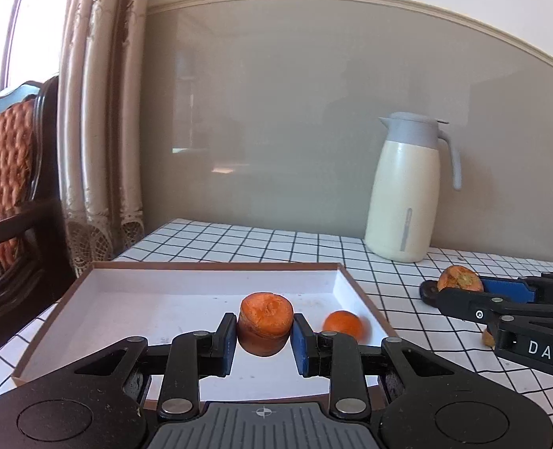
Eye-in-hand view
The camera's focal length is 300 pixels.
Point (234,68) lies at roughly 59.0 cm from the camera.
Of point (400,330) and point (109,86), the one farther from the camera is point (109,86).
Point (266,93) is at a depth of 59.7 cm.
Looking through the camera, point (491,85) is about 50.3 cm away.
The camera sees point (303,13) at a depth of 53.5 cm.
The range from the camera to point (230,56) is 58.3 cm.
